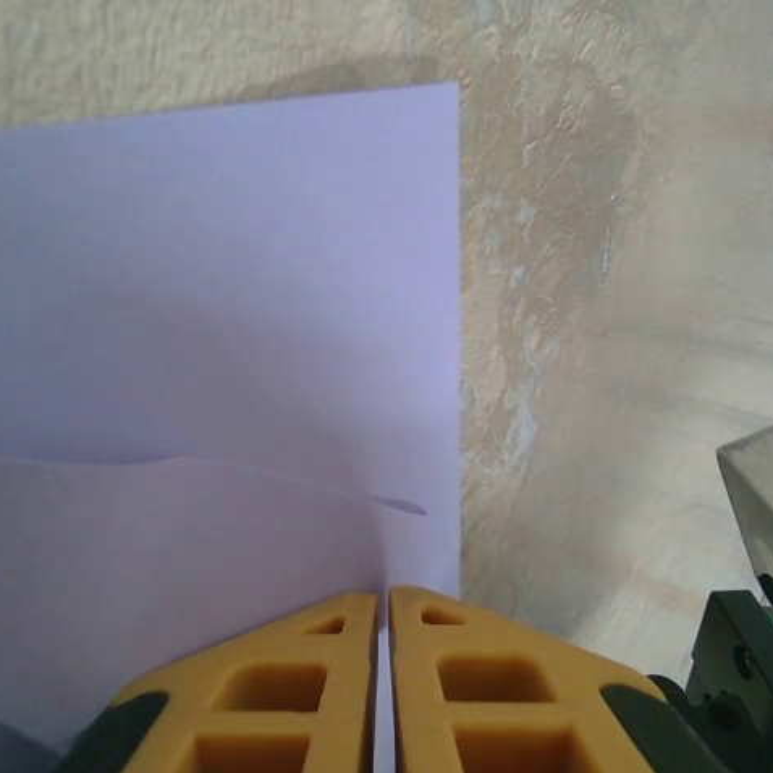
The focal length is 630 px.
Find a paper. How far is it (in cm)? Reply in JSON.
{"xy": [172, 327], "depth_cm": 6.1}
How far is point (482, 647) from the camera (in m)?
0.07
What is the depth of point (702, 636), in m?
0.15
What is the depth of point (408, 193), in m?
0.08
